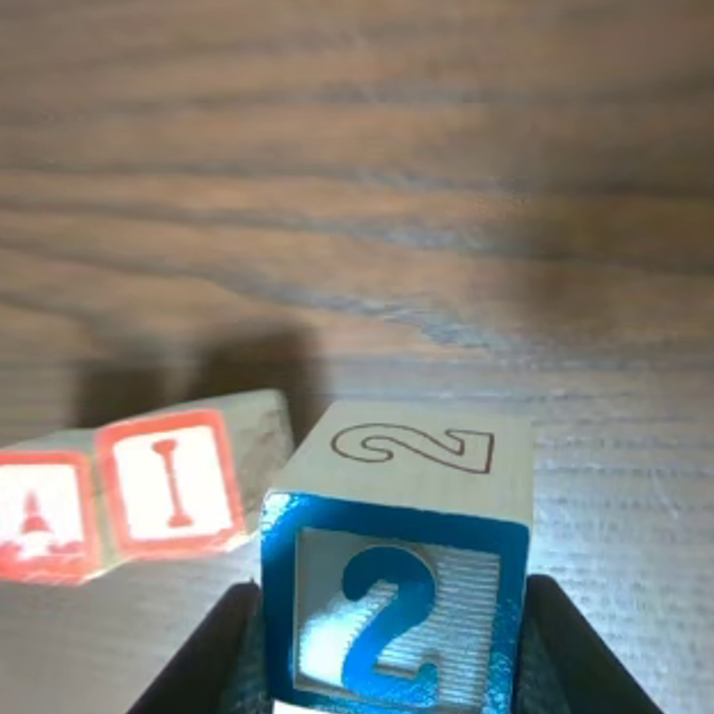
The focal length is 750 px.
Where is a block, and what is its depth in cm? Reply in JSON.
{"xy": [397, 509], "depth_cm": 7.8}
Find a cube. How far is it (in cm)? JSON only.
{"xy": [193, 458], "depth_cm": 15.3}
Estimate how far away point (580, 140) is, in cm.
15.1
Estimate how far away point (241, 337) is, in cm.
18.1
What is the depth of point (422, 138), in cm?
16.1
